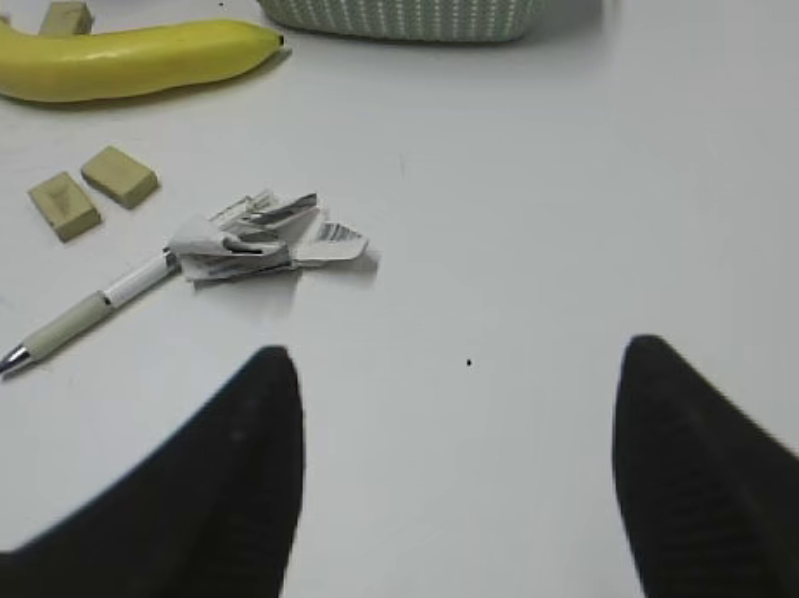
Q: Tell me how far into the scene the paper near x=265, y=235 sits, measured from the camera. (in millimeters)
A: Estimated at 412 mm.
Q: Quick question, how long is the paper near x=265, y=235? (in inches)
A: Probably 3.0 in.
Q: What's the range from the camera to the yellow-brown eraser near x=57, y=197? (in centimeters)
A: Around 42.2 cm.
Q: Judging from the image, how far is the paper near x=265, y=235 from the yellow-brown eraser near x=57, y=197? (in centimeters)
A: approx 10.6 cm
